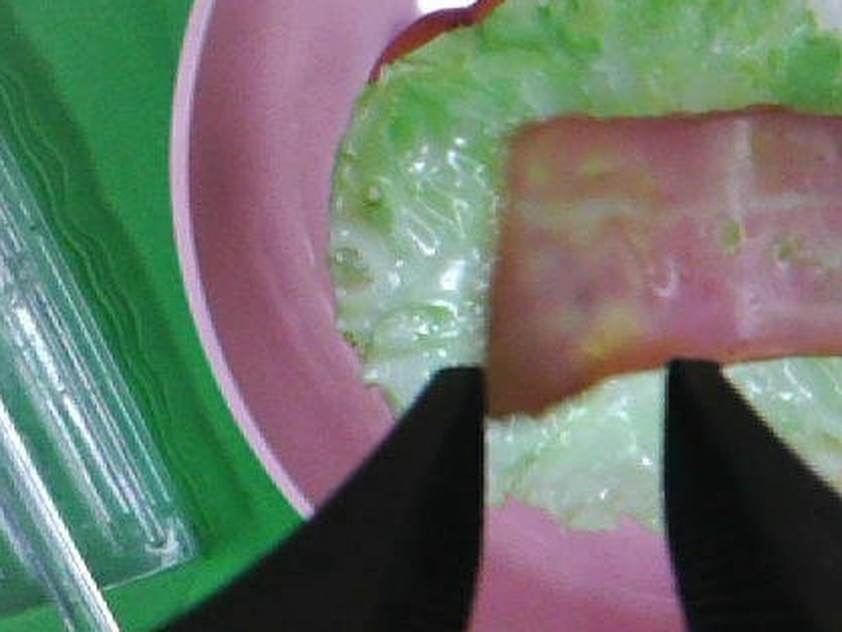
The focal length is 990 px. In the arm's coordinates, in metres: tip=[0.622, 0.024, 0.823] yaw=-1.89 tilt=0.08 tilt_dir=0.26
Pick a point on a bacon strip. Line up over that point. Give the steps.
Bacon strip: pixel (740, 236)
Where the gripper would land: (575, 282)
Offset right in the picture: about 0.027 m
Offset up in the picture: about 0.007 m
Picture right, in the arm's axes = (cos(yaw), sin(yaw)) = (cos(-1.89), sin(-1.89)) = (-0.314, -0.949)
Picture up, in the arm's axes = (-sin(yaw), cos(yaw)) = (0.949, -0.314)
Move = offset right * picture right + offset up * picture up = 0.027 * (-0.314, -0.949) + 0.007 * (0.949, -0.314) = (-0.002, -0.028) m
New position = tip + move = (0.622, 0.024) + (-0.002, -0.028) = (0.620, -0.004) m
Distance to move = sqrt((-0.002)^2 + (-0.028)^2) = 0.028 m
Lined up before moving (within 0.02 m)? 0.028 >= 0.02, so no
